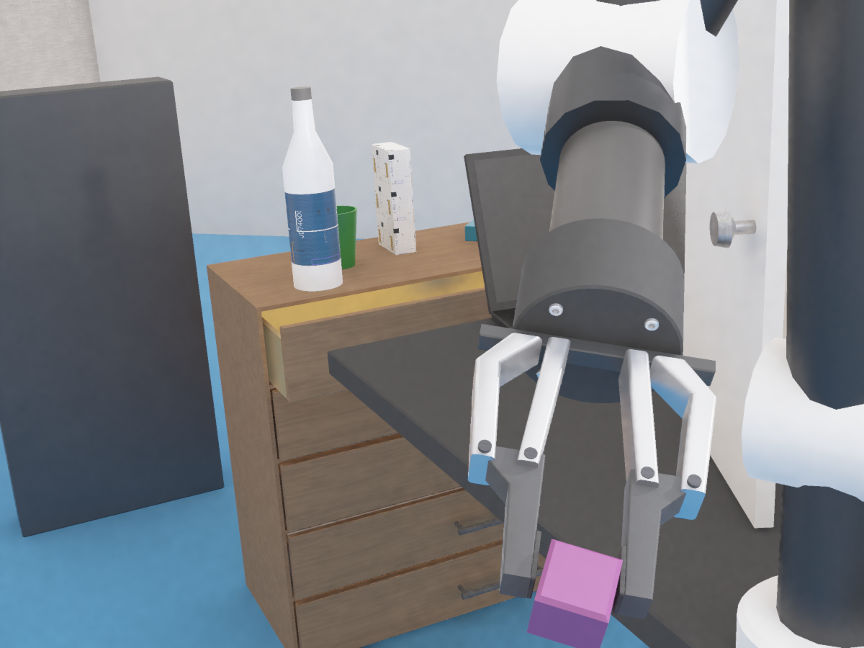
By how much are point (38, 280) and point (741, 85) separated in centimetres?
168.5

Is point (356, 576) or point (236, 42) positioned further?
point (236, 42)

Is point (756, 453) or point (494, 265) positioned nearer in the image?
point (756, 453)

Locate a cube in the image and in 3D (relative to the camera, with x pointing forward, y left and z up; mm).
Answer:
[574, 596], at (315, -41, -79)

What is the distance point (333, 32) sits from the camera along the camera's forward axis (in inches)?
171.46

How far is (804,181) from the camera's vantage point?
0.529 meters

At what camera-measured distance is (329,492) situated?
1.710m

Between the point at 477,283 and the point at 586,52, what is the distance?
1.496 meters

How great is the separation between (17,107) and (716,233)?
1644mm

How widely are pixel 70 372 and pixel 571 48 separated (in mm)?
1901

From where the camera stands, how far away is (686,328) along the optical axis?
982 mm

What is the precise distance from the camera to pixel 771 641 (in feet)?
2.022

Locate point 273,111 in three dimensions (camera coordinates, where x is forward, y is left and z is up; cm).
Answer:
(455.4, 66.5, 88.8)

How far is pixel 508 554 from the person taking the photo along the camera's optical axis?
329 mm

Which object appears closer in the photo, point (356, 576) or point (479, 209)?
point (479, 209)

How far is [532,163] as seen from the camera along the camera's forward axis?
1.331 meters

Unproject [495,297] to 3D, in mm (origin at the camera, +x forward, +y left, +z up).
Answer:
(1306, -76, 32)

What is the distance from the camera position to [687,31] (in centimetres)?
47.4
